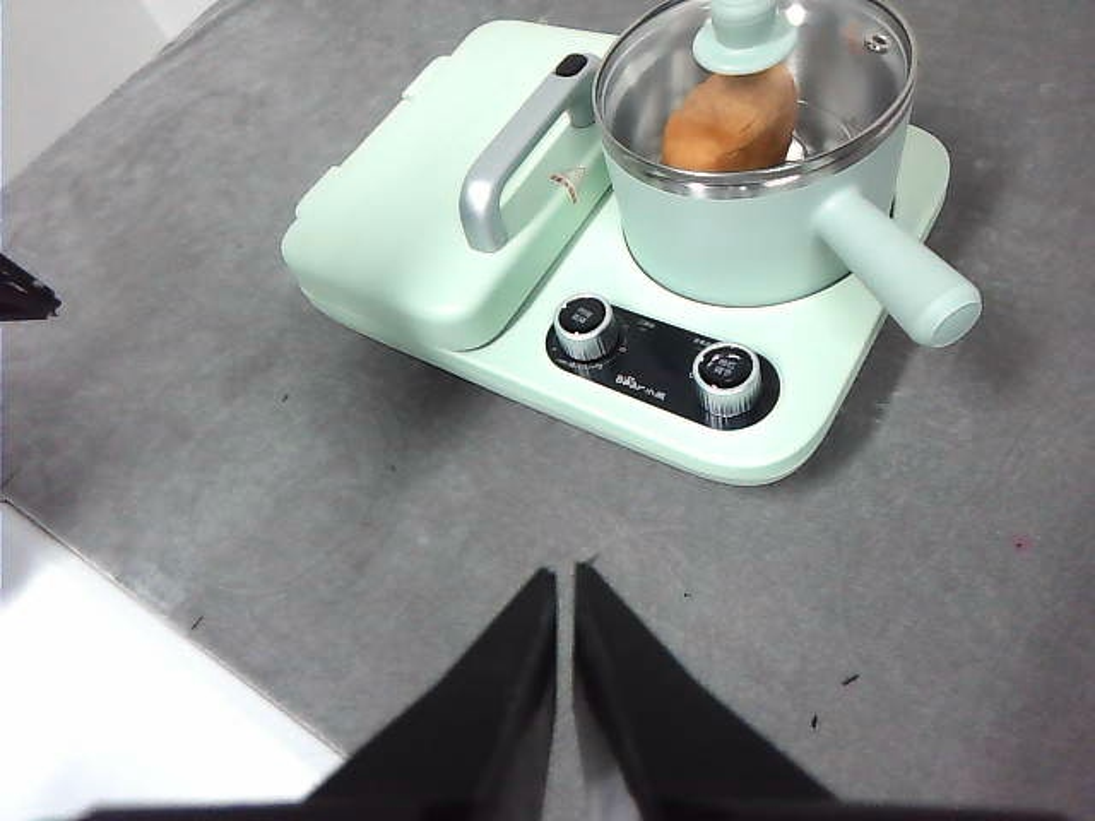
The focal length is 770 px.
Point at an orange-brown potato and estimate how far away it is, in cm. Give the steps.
Location: (736, 120)
Endpoints: (663, 131), (796, 112)
Size in pixels = sqrt((796 - 663)^2 + (131 - 112)^2) = 134 px
Actual size ≈ 6.8 cm
Distance from the camera = focal length * actual size / size in pixels = 770 * 6.8 / 134 = 39.1 cm
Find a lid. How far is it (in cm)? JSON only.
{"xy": [852, 59], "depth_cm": 39.0}
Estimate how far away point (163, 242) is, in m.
0.661
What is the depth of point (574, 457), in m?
0.458
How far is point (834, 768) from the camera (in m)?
0.343
